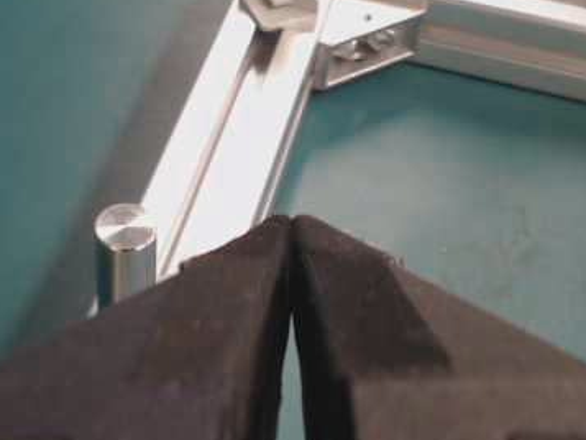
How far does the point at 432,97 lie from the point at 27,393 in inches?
11.80

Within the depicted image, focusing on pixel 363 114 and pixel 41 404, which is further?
pixel 363 114

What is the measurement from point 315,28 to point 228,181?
73 millimetres

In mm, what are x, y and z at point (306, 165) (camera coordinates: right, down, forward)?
(4, -17, 332)

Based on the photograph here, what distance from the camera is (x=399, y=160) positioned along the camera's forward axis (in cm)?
33.8

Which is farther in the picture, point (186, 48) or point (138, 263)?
point (186, 48)

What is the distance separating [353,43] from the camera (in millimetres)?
350

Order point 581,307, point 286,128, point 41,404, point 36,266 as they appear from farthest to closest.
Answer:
point 286,128 → point 36,266 → point 581,307 → point 41,404

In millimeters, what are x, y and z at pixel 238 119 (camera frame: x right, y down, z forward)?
(-16, -30, 308)

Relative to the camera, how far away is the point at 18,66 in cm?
34.8

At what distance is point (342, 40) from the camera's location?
0.34 m

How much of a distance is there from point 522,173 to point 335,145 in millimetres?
61

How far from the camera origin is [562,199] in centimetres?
33.4

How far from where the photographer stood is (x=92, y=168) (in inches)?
12.59

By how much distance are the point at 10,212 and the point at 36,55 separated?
0.07 meters

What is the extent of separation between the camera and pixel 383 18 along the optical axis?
350mm

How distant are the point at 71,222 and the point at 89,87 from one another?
0.06 meters

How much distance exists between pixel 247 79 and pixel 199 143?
0.04 m

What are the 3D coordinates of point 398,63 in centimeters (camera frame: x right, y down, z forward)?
(3.7, -5.5, 36.7)

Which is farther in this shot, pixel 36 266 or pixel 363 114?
pixel 363 114

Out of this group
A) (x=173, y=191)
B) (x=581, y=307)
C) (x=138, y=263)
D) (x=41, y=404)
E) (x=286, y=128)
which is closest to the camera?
(x=41, y=404)

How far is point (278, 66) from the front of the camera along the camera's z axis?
1.050 ft

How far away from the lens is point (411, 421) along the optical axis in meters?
0.07
